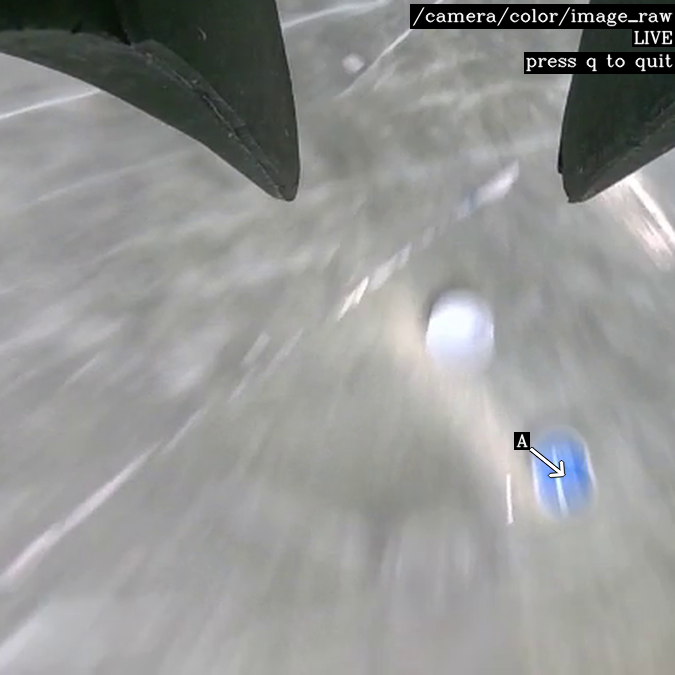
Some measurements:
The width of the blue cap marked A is three centimetres.
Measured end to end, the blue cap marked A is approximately four centimetres.
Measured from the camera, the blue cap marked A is thirty-two centimetres away.
